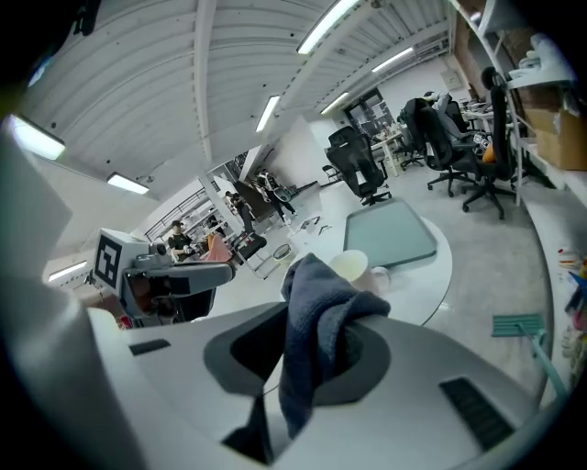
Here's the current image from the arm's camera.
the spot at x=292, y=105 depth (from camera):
2.95 m
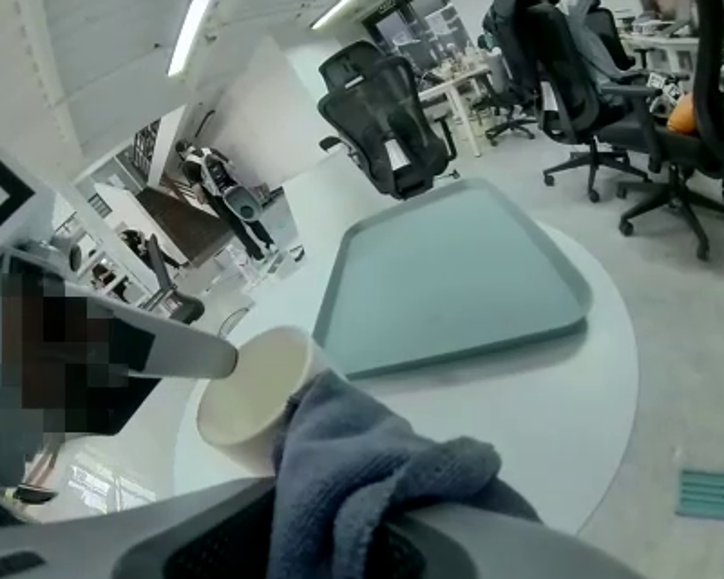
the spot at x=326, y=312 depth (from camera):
0.31 m
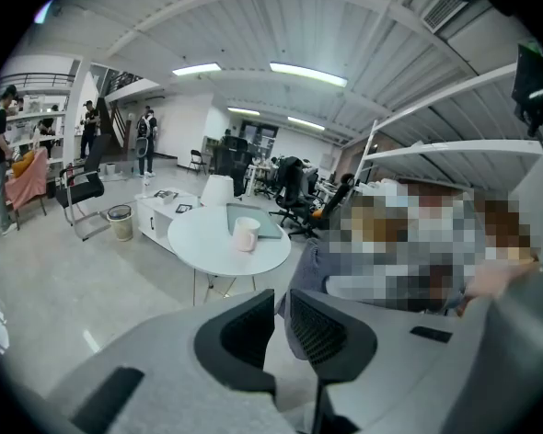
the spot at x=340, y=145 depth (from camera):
4.32 m
